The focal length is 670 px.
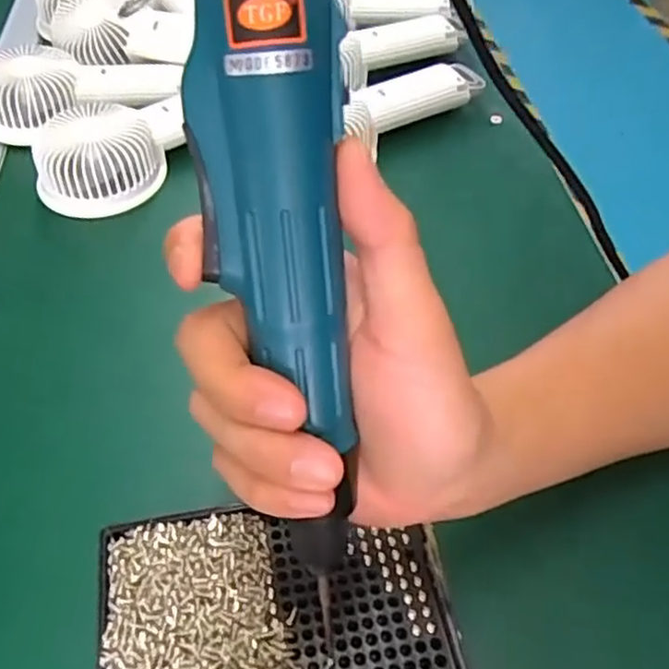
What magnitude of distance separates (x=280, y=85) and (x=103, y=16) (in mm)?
419

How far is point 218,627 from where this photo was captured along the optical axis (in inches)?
10.40

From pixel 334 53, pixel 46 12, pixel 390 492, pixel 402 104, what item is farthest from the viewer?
pixel 46 12

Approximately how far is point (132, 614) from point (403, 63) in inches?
17.85

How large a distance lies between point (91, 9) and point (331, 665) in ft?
1.640

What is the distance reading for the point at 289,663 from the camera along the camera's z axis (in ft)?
0.863

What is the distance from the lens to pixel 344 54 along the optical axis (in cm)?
51.3

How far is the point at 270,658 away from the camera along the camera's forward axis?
0.861ft

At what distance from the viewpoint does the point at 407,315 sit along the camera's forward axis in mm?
203

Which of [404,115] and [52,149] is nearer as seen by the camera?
[52,149]

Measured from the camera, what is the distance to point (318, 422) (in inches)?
8.42

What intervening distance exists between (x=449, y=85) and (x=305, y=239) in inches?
13.96

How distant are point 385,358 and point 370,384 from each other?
0.036 feet

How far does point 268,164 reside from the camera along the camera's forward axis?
18.4 cm

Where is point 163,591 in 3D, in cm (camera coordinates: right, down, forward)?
(-6.8, 10.3, 27.0)

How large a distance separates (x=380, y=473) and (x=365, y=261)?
0.251 ft

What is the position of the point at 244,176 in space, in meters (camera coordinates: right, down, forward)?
(-0.025, -0.044, 0.187)

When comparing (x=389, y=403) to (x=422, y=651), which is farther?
(x=422, y=651)

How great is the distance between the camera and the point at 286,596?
11.04 inches

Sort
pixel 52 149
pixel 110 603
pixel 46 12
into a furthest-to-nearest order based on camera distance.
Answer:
pixel 46 12, pixel 52 149, pixel 110 603

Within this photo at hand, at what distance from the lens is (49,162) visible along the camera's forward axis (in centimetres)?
43.0

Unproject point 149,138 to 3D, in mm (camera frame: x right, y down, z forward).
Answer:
(-127, -135, 452)

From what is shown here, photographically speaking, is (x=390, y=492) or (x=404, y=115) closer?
(x=390, y=492)
